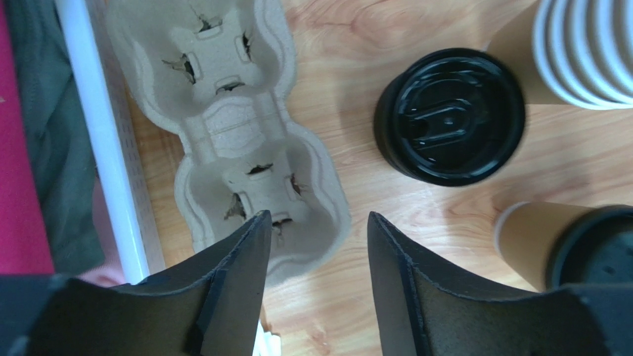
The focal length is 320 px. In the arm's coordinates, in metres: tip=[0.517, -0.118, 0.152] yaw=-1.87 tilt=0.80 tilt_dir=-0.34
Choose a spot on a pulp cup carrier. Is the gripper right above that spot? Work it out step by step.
Pulp cup carrier: pixel (230, 141)
Spot straight below the gripper: (316, 202)
Error right in the image ≈ -0.055 m
Error up in the image ≈ 0.040 m
Image right, in the arm's axes = (cos(yaw), sin(yaw)) = (cos(-1.87), sin(-1.87)) = (-0.295, -0.956)
Image up, in the arm's axes = (-sin(yaw), cos(yaw)) = (0.956, -0.295)
Move = error right * image right + error up * image up = -0.055 * (-0.295, -0.956) + 0.040 * (0.956, -0.295) = (0.054, 0.041) m
Target = tip + move = (0.517, -0.118) + (0.054, 0.041) = (0.571, -0.077) m
Distance to move = sqrt(0.054^2 + 0.041^2) = 0.068 m
Lined up (within 0.02 m)? 0.068 >= 0.02, so no
